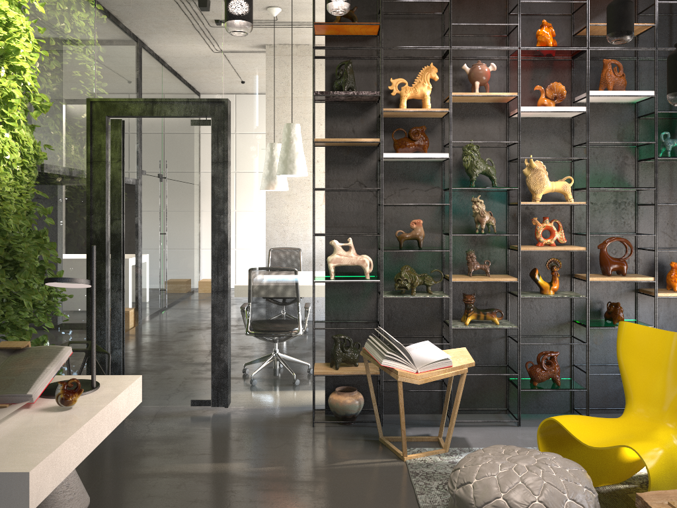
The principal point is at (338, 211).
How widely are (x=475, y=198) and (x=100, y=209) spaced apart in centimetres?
286

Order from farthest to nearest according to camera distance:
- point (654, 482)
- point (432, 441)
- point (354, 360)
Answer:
point (354, 360)
point (432, 441)
point (654, 482)

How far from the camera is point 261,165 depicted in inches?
179

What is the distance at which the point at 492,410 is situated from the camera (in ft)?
14.8

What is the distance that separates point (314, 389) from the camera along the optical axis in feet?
14.7

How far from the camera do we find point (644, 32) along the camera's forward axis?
14.4 feet

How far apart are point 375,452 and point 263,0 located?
3389 mm

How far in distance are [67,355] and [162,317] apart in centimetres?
206

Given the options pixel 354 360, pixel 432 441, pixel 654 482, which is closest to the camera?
pixel 654 482

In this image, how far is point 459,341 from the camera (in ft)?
14.8

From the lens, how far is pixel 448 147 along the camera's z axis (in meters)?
4.50

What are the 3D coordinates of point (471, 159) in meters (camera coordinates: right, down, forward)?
(0.97, -0.38, 4.28)

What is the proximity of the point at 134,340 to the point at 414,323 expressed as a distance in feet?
7.16

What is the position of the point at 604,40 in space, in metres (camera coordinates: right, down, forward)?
(2.05, -1.32, 4.51)

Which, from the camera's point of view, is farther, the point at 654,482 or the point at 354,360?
the point at 354,360

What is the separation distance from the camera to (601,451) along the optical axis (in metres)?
3.40

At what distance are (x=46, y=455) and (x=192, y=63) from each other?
132 inches

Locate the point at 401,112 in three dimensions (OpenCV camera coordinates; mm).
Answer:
(461, -722, 4274)

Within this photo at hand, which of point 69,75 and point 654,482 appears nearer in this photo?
point 654,482

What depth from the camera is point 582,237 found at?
4507 millimetres

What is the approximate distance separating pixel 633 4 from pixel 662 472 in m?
2.24

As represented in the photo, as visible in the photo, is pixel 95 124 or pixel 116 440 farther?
pixel 95 124

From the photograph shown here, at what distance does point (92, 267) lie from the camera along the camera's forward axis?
243 cm
